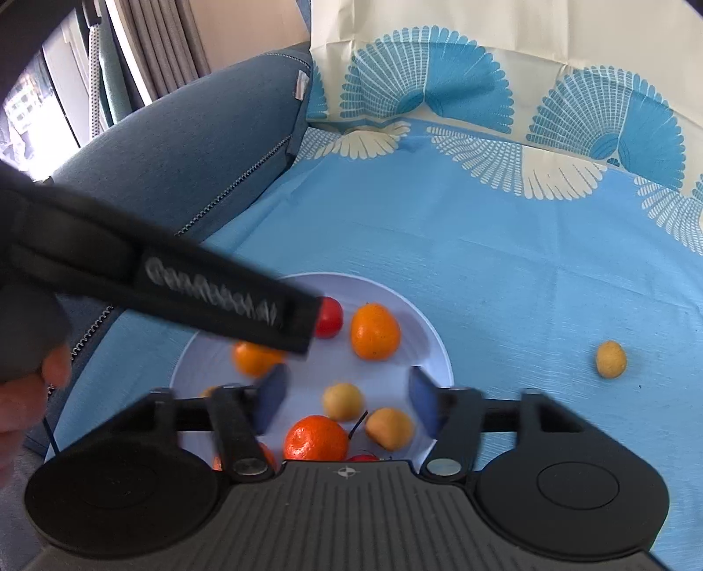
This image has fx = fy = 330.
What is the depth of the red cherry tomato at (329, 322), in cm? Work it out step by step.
Physical size ~ 2.9 cm
Edges: (326, 338), (334, 299)
Size in pixels = sqrt((334 - 326)**2 + (338 - 299)**2) = 40 px
Distance = focal length * physical size / size in pixels = 330 * 2.9 / 40 = 23.9 cm
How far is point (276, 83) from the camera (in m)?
0.409
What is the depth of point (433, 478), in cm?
5.5
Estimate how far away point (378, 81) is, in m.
0.405
